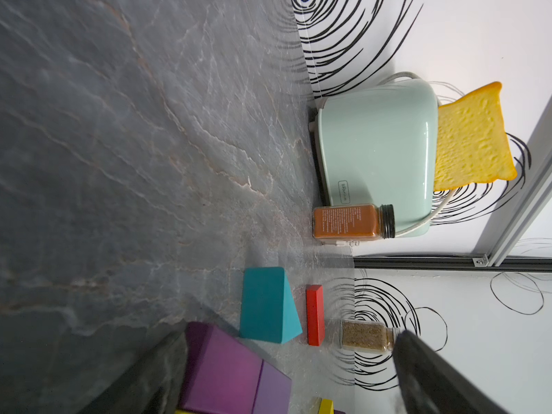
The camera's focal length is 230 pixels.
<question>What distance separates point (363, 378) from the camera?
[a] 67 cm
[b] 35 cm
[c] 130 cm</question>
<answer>[a] 67 cm</answer>
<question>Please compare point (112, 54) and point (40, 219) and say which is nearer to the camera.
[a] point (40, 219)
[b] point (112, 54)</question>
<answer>[a] point (40, 219)</answer>
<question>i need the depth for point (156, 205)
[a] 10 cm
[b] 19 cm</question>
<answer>[a] 10 cm</answer>
